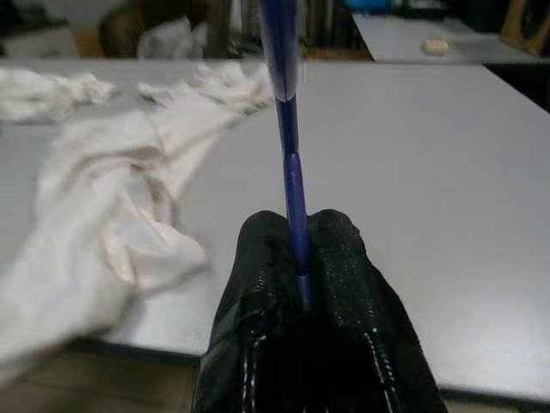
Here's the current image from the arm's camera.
Seen from the camera, which is farther off, the surface at (62, 113) or the surface at (458, 268)?
Answer: The surface at (62, 113).
What's the range from the camera to the surface at (214, 261)? Roughly is fine. Say it as you would aloud.
Answer: Twenty-seven centimetres.
Estimate the real-world distance between the surface at (542, 235) and the surface at (62, 113). Roughly is fine. Say it as you would aloud.
Answer: Sixty-three centimetres.
Tell me if the surface at (542, 235) is nearer to the camera than 10 centimetres.
Answer: Nope.
What's the camera's distance to the surface at (444, 286)? Roughly is fine. Say it as you would aloud.
Answer: Twenty-five centimetres.
What distance separates the surface at (448, 41) from the camera? Roughly is fine. Say it as you would aloud.
Answer: Ninety centimetres.
Along the viewing direction, how far away is the surface at (91, 228)? Roughly is fine. Say it as you would aloud.
Answer: Twenty-eight centimetres.
